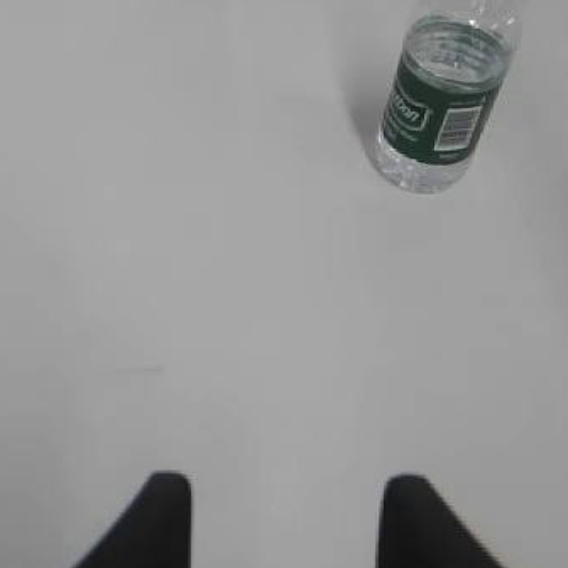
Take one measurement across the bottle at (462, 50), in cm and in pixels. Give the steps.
Physical size: about 5.6 cm
Edges: (407, 31), (508, 66)
Apparent size = sqrt((508 - 407)^2 + (66 - 31)^2) = 107 px
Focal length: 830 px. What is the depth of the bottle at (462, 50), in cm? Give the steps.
Depth = focal length * physical size / apparent size = 830 * 5.6 / 107 = 43.4 cm
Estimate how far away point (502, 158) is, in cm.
52.4
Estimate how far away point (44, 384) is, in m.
0.39
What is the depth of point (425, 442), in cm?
38.7
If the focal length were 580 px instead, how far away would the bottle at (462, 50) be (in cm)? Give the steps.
Depth = focal length * physical size / apparent size = 580 * 5.6 / 107 = 30.4 cm
